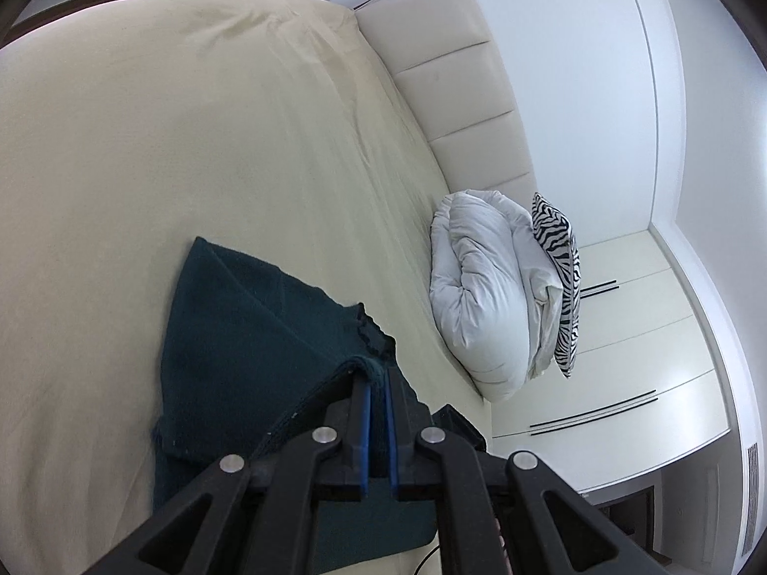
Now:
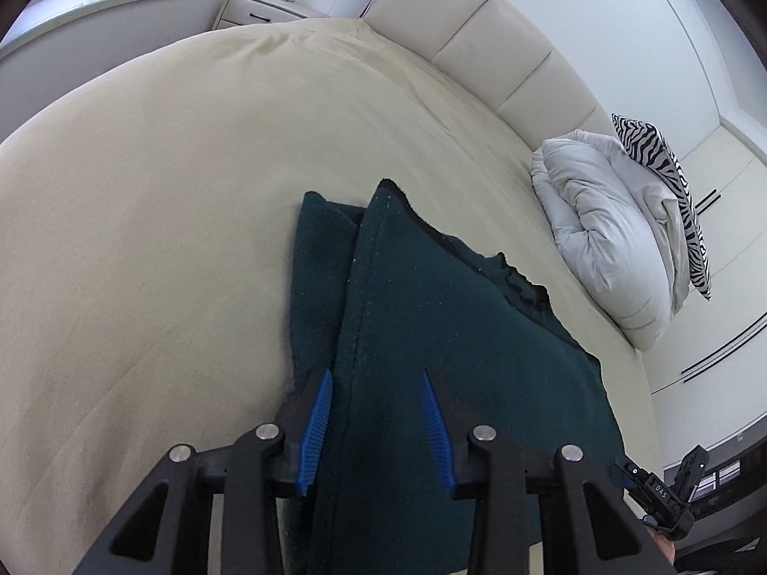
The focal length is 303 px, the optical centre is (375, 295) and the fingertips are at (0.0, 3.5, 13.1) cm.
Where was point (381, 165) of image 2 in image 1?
[279, 195]
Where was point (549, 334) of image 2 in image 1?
[385, 383]
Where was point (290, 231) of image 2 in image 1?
[176, 273]
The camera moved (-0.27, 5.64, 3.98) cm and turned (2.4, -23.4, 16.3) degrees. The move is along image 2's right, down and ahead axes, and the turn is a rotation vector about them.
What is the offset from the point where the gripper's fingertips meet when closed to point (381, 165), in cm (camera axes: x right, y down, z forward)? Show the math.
Same point in image 1: (279, 195)
Lens distortion: too large to triangulate
Depth ≈ 28.5 cm
Right of the camera ≈ 0.6 cm
Down from the camera ≈ -13.1 cm
From the fingertips = (right, down, depth) − fingertips = (0.6, -13.1, 28.5) − (0.0, 3.5, 13.1) = (0.6, -16.6, 15.4) cm
Between the fingers? no
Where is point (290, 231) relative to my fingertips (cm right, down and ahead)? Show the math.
Same point in image 1: (176, 273)
Lens distortion: large, but it mostly cancels out here
Without the rotation = (176, 273) rotated by (-2.4, 23.4, -16.3) degrees = (324, 320)
Shift in y = 320 − 231 = 89 px
Pixels from centre = 320 − 295 = 25 px
Depth = (focal length × move down − pixels from centre × move ahead) ÷ shift = (303 × 5.64 − 25 × 3.98) ÷ 89 = (1708.92 − 99.5) ÷ 89 = 1609.42 ÷ 89 = 18.1 cm
Right of the camera ≈ -5.3 cm
Down from the camera ≈ -4.0 cm
From the fingertips = (right, down, depth) − fingertips = (-5.3, -4.0, 18.1) − (0.0, 3.5, 13.1) = (-5.3, -7.5, 5.0) cm
Between the fingers? no
